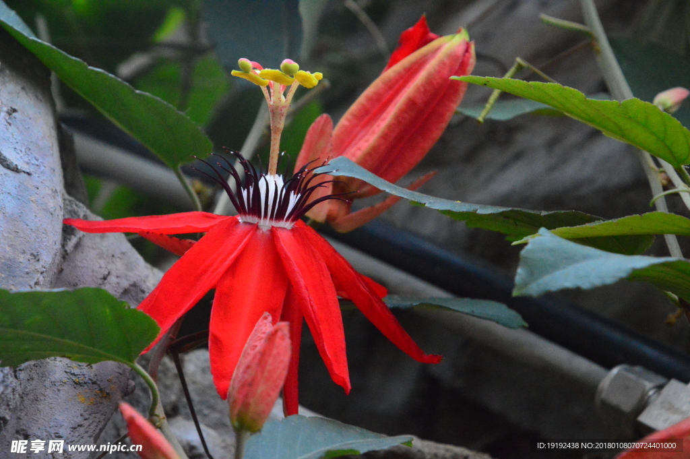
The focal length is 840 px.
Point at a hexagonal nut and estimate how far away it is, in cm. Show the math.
Location: (627, 390)
Endpoints: (597, 402), (662, 376)
Size in pixels = sqrt((662 - 597)^2 + (402 - 376)^2) = 70 px
Real size: about 2.1 cm
Distance = focal length * real size / size in pixels = 840 * 2.1 / 70 = 25.2 cm
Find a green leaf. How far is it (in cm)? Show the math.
Location: (490, 214)
Endpoints: (319, 170), (645, 248)
Size in pixels = sqrt((645 - 319)^2 + (248 - 170)^2) = 335 px
Real size: about 8.2 cm
Distance = focal length * real size / size in pixels = 840 * 8.2 / 335 = 20.6 cm
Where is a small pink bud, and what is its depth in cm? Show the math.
Location: (259, 375)
Endpoints: (242, 429), (279, 322)
Size in pixels = sqrt((279 - 242)^2 + (429 - 322)^2) = 113 px
Real size: about 2.2 cm
Distance = focal length * real size / size in pixels = 840 * 2.2 / 113 = 16.4 cm
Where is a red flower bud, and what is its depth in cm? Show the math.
Location: (391, 120)
Endpoints: (314, 218), (463, 31)
Size in pixels = sqrt((463 - 314)^2 + (218 - 31)^2) = 239 px
Real size: about 6.7 cm
Distance = focal length * real size / size in pixels = 840 * 6.7 / 239 = 23.5 cm
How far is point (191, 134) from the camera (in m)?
0.243
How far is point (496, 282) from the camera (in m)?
0.310
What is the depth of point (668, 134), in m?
0.189
